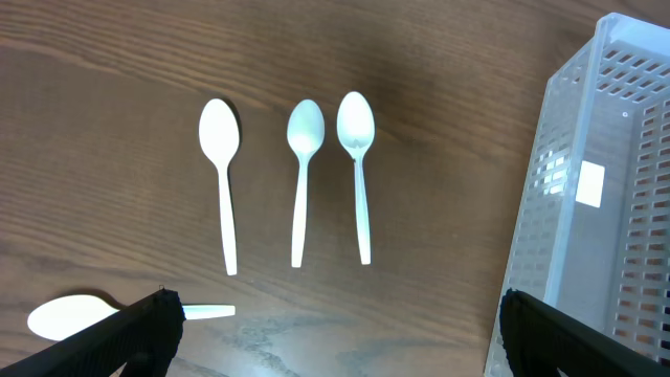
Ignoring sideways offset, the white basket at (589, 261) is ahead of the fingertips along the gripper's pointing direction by 19.7cm.
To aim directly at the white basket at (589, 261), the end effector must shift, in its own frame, down.
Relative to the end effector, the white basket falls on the right.
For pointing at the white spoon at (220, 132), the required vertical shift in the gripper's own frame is down.
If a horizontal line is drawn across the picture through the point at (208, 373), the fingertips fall above it.
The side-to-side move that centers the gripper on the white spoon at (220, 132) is 11.4cm to the left.
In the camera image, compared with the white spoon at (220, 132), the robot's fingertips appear lower.
